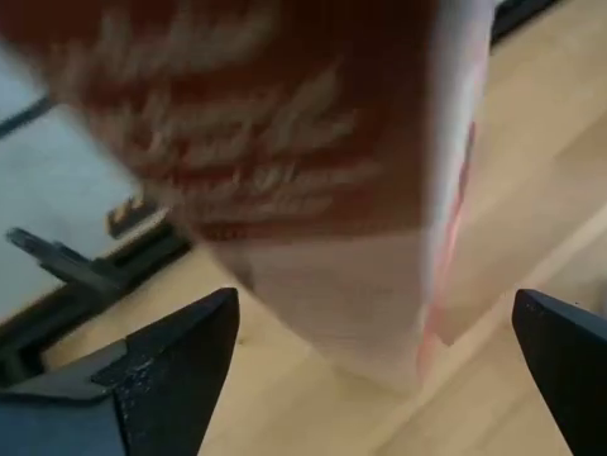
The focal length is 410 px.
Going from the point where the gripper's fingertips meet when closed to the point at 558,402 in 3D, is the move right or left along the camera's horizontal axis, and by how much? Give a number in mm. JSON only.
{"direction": "right", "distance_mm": 36}

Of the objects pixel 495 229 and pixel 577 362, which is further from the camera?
pixel 495 229

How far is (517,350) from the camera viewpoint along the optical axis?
0.741 feet

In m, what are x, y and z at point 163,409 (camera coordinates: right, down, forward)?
(-0.024, 0.032, 0.073)

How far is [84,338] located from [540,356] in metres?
0.249

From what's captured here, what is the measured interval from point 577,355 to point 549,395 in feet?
0.049

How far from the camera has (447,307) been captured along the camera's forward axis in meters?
0.241

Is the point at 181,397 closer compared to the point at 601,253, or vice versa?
the point at 181,397

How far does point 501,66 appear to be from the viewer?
1.023ft

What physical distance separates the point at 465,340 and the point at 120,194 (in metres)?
1.286

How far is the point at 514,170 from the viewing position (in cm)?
27.4

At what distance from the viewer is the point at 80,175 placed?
4.487ft

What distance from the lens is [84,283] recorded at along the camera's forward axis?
242 millimetres

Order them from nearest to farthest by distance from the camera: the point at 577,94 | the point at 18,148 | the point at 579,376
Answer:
the point at 579,376 < the point at 577,94 < the point at 18,148

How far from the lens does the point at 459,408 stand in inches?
8.54

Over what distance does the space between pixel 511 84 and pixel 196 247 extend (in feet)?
0.862

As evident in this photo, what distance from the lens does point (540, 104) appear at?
29.4cm

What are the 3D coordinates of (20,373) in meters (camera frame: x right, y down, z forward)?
(-0.151, 0.078, 0.230)

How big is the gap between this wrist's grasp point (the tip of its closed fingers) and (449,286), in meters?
0.155

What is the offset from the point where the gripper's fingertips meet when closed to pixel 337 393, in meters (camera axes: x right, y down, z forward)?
(0.000, 0.072, 0.119)

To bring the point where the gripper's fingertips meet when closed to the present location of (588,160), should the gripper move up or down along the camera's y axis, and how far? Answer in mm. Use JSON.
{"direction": "up", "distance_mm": 68}

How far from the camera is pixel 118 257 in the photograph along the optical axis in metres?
0.257

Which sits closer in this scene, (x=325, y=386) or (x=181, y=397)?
(x=181, y=397)

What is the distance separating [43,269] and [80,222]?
1176mm

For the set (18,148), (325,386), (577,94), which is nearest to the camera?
(325,386)

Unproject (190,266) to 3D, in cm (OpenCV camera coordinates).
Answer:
(-7.1, 2.5, 26.6)
